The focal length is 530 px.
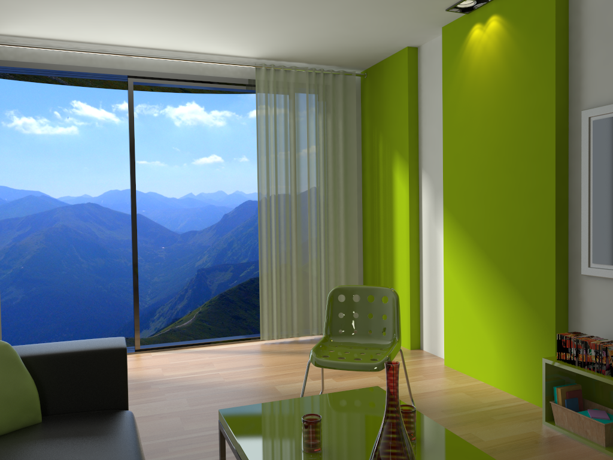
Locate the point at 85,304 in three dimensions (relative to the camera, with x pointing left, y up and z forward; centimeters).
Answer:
(427, -144, 1024)

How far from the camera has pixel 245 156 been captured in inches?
433

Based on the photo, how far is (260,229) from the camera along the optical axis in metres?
4.97

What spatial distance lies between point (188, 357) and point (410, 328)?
76.0 inches

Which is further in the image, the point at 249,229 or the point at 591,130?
the point at 249,229

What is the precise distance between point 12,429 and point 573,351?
107 inches

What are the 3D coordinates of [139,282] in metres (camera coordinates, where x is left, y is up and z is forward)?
(3.34, -1.05, 10.63)

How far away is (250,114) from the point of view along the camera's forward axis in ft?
36.0

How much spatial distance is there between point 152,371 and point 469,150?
293 cm

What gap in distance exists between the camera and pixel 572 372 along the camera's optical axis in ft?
10.0

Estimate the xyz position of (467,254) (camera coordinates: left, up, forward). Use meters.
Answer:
(-1.18, -0.18, 3.89)

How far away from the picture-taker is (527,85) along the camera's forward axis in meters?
3.30

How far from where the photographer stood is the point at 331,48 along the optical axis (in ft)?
15.0

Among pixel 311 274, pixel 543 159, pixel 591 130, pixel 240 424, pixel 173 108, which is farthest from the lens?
pixel 173 108

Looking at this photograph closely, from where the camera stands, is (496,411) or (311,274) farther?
(311,274)

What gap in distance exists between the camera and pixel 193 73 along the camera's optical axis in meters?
4.80

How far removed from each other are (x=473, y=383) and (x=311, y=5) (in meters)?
2.86

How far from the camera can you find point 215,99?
1090 cm

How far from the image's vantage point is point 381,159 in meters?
5.05

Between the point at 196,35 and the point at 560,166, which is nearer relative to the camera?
the point at 560,166

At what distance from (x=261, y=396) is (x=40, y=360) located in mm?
1600

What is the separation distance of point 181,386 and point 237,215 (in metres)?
7.39

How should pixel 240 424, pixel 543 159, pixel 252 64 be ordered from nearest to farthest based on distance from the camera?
pixel 240 424 → pixel 543 159 → pixel 252 64
